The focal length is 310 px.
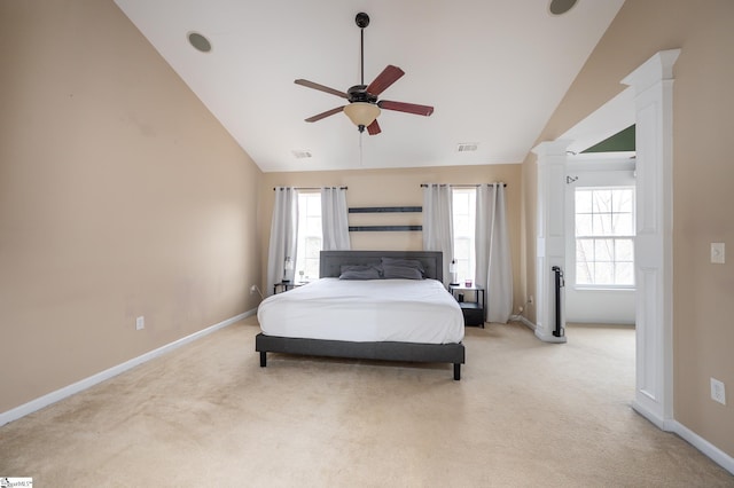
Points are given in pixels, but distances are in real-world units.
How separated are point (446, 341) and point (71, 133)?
11.8ft

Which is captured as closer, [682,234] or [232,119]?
[682,234]

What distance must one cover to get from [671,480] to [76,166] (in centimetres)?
448

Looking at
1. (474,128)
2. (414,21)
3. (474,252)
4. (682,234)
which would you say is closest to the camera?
(682,234)

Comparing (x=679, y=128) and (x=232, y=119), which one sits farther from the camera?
(x=232, y=119)

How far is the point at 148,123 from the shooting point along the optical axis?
3.24m

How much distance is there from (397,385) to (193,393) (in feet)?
5.48

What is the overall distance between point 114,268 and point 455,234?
178 inches

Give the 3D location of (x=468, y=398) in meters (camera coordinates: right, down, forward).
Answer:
(0.80, 1.21, 2.43)

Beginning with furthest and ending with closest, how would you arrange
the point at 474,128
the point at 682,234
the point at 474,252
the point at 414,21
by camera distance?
the point at 474,252
the point at 474,128
the point at 414,21
the point at 682,234

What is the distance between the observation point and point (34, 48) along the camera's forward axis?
228cm

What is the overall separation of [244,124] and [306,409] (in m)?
3.87

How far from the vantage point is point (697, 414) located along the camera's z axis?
1845 millimetres

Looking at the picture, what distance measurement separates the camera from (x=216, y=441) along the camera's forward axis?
1887mm

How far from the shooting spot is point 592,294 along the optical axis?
4.74 m

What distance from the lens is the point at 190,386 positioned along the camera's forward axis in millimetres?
2623

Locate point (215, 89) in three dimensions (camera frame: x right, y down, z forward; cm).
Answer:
(-188, -191, 384)

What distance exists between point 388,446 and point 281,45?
3.65 m

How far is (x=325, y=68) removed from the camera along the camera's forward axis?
3.39 metres

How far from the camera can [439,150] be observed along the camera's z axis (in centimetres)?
473

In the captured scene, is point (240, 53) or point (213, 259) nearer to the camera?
point (240, 53)

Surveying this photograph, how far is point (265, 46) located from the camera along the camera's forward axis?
3.20 metres

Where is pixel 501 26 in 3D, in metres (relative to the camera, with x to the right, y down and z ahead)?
(1.26, -2.03, 2.89)
